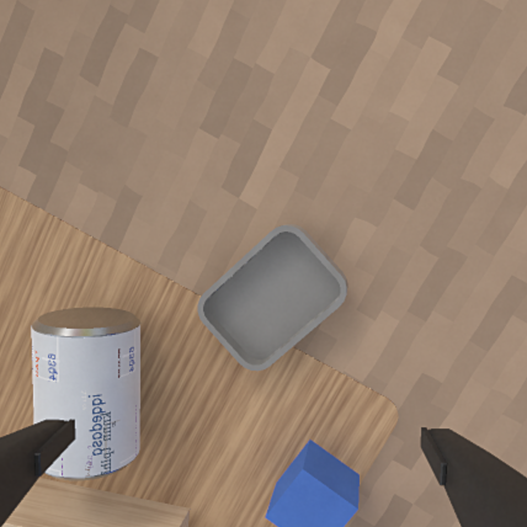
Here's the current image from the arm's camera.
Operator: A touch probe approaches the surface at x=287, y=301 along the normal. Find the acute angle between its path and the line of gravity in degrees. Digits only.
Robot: 0
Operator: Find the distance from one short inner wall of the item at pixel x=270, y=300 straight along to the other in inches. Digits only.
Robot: 3.6
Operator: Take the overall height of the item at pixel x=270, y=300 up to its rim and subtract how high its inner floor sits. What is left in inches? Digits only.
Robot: 0.6
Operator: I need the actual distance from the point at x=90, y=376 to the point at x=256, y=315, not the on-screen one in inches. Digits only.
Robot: 4.9
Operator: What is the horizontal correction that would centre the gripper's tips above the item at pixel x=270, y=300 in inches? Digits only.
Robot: 1.8
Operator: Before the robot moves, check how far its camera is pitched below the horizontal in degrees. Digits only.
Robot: 77
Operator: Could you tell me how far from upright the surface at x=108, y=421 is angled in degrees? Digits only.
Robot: 40
